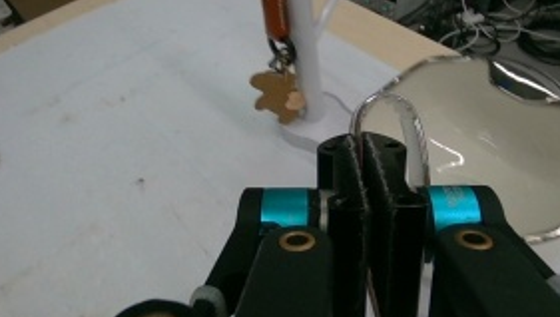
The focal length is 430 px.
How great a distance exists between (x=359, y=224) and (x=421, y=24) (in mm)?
1557

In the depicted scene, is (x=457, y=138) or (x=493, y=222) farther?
(x=457, y=138)

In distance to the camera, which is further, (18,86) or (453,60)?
(18,86)

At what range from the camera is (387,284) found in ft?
0.271

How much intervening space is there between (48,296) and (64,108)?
8.06 inches

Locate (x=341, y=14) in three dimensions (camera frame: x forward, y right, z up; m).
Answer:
(0.514, 0.075, 0.172)

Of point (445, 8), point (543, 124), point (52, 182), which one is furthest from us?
point (445, 8)

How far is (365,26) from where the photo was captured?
19.38 inches

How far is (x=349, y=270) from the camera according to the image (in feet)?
0.273

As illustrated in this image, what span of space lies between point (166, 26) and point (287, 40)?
0.900ft

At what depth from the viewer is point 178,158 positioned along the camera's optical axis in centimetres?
38.0

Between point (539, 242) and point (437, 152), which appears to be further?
point (437, 152)

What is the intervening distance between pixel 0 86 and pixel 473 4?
149.9 centimetres

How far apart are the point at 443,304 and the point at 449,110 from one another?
0.229m

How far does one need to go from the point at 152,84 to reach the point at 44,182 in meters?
0.137

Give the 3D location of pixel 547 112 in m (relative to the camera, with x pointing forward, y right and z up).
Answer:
(0.212, 0.137, 0.024)

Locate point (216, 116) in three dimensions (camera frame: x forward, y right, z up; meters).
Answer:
(0.407, -0.058, 0.039)

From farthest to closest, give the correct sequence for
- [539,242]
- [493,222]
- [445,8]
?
[445,8], [539,242], [493,222]

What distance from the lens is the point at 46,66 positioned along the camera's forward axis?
0.502m

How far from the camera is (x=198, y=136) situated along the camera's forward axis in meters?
0.393

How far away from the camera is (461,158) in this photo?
287mm

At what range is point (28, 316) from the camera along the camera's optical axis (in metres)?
0.307

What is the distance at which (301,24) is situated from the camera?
292 millimetres
